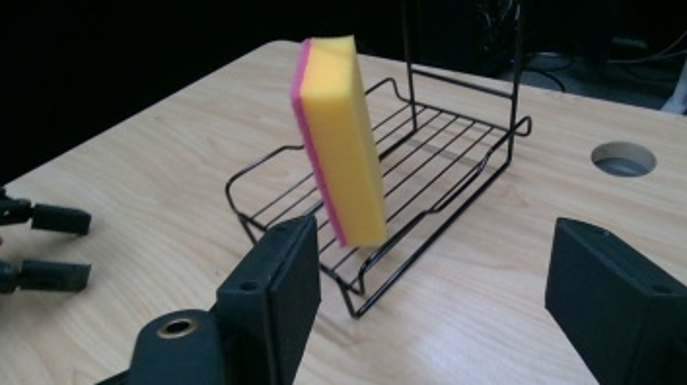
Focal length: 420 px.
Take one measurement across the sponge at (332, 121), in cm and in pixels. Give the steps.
Physical size ≈ 12.2 cm
Opposite edges: (316, 39), (358, 245)
Apparent size = √((358 − 316)² + (245 − 39)²) = 210 px
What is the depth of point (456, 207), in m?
0.339
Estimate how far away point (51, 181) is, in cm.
45.7
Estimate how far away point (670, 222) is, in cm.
29.8
